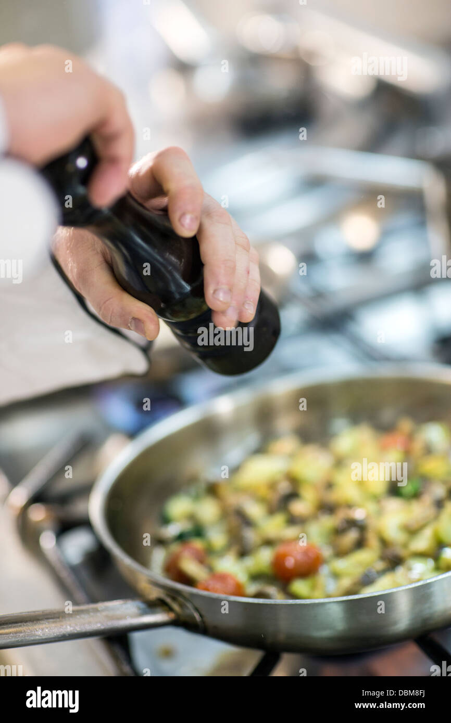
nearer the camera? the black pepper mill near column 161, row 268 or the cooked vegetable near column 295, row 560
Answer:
The black pepper mill
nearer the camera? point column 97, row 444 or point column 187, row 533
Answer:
Point column 187, row 533
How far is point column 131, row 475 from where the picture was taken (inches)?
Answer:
Around 30.7 inches
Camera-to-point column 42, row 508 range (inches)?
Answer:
Around 31.3 inches
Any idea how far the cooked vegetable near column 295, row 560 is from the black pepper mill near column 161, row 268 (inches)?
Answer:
Around 10.7 inches
